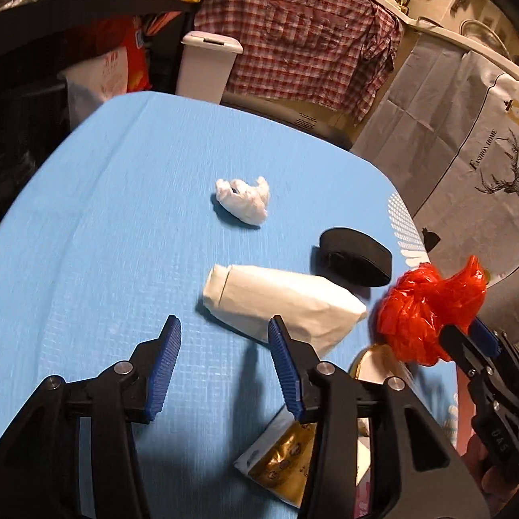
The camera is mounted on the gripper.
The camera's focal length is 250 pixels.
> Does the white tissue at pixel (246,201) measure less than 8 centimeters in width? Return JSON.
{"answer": true}
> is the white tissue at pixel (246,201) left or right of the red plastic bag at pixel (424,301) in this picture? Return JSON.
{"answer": "left"}
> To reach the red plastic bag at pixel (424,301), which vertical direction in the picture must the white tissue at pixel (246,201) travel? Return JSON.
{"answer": "down"}
